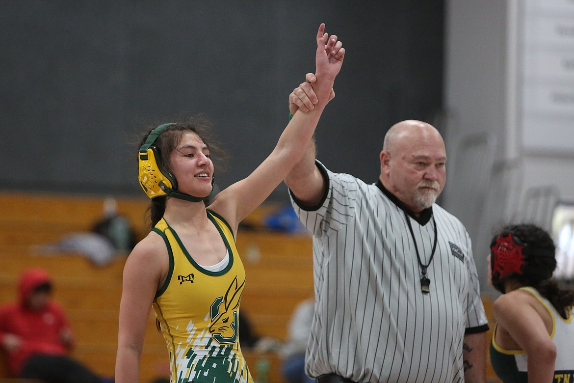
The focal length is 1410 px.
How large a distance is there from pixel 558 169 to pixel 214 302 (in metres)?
14.6

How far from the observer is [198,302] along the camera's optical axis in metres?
4.61

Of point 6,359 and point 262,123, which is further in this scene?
point 262,123

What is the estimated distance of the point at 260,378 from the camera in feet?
46.3

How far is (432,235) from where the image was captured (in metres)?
6.31

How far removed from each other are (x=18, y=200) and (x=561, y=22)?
7481 millimetres

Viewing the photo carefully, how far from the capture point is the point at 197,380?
4551 millimetres

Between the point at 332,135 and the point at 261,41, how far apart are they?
1777 mm

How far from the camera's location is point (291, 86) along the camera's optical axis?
70.3 ft

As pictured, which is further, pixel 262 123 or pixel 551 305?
pixel 262 123

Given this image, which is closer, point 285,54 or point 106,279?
point 106,279

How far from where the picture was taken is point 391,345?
5770mm

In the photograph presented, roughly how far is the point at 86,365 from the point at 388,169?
27.2 ft

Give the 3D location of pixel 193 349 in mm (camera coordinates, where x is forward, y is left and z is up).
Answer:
(4621, 307, -516)

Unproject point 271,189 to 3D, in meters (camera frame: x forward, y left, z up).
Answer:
(5.48, 0.06, 0.01)

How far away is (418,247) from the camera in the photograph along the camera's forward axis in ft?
20.2

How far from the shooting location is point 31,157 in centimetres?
1975

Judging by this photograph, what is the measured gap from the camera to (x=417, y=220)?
20.8 ft

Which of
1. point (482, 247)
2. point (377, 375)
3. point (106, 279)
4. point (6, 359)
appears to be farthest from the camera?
point (482, 247)

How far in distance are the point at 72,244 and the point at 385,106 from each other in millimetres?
6995

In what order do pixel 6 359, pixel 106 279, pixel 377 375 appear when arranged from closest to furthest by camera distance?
pixel 377 375
pixel 6 359
pixel 106 279

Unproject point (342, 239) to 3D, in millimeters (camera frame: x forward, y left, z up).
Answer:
(6004, -237, -205)

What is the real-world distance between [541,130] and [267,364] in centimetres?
625
